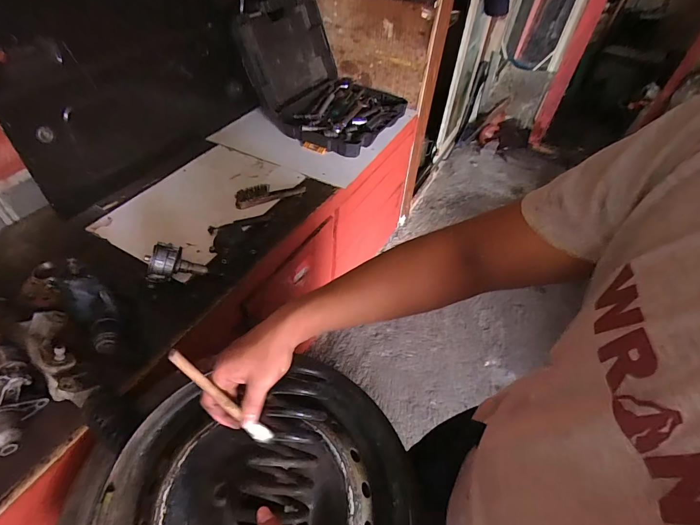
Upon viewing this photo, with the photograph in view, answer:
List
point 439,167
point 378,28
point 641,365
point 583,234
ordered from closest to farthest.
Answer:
point 641,365
point 583,234
point 378,28
point 439,167

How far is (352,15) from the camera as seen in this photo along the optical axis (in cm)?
134.0

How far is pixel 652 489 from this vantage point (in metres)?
0.201

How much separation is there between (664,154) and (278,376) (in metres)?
0.364

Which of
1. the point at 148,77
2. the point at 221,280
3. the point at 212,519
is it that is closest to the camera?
the point at 212,519

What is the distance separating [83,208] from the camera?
96.0 cm

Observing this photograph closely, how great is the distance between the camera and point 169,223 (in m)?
0.940

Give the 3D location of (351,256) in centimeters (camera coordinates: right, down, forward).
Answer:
(0.1, -2.7, 166.4)

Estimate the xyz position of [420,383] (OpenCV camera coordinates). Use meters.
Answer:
(0.269, 0.472, 1.430)

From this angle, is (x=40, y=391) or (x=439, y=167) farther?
(x=439, y=167)

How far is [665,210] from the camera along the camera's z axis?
22.9 cm

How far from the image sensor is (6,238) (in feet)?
2.804

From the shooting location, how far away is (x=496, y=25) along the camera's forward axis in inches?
86.08

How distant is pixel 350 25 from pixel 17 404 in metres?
1.486

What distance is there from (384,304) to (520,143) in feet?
8.088

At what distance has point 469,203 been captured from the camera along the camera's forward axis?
7.014ft

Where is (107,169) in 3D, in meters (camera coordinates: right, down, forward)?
(-0.699, -0.266, 1.012)

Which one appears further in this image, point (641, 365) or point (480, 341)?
point (480, 341)

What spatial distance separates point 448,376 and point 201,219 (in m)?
1.091

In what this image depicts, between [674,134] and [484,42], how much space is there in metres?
2.354

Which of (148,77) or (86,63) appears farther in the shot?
(148,77)

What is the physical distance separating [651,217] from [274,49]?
53.14 inches

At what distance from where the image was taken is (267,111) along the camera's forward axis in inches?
52.18
